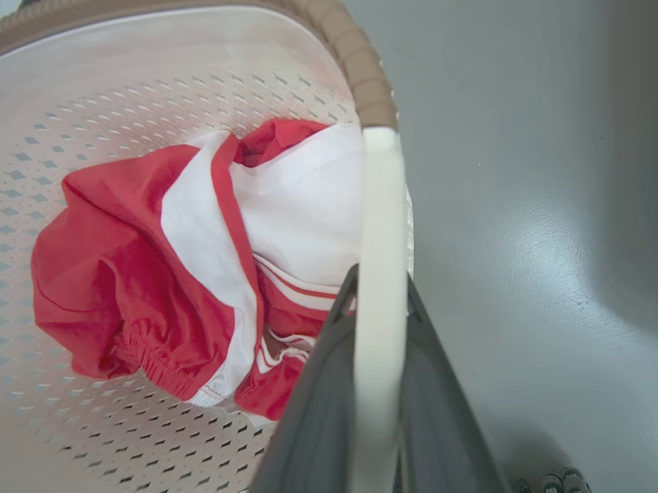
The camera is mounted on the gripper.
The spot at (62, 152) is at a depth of 24.6 centimetres.
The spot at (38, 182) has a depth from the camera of 24.9 centimetres.
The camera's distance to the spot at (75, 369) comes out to 24.3 centimetres.
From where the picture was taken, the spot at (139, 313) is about 20.9 centimetres away.
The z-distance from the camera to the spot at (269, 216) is 20.4 centimetres.
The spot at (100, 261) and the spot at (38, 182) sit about 9.1 centimetres from each other.
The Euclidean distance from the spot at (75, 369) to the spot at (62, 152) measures 15.0 centimetres.
